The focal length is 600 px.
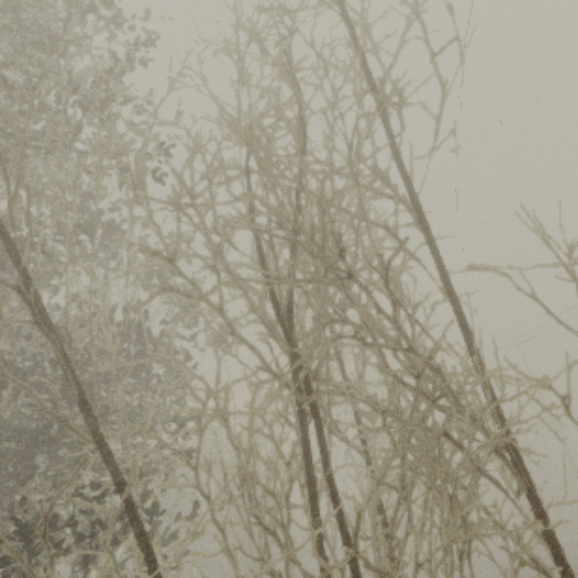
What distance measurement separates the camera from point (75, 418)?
35.5 ft

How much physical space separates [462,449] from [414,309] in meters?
1.23

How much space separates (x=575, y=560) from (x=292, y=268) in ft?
70.9

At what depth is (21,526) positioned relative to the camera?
7491 mm

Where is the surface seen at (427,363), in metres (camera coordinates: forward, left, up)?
(4.80, -1.16, -0.59)

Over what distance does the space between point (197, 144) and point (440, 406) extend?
3.81m

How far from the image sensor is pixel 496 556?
33050 mm

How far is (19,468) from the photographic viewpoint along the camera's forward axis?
10.4m

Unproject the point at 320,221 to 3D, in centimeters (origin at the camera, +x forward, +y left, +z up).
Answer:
(620, -38, 72)

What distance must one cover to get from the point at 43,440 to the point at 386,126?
671cm

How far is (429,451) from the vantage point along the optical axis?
17.7 ft

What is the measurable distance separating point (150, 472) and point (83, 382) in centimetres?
186

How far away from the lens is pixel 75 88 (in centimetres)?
836

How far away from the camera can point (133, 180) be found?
584 centimetres

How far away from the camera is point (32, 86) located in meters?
6.79

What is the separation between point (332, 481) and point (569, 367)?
2.11 metres

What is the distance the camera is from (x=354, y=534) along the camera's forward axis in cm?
513
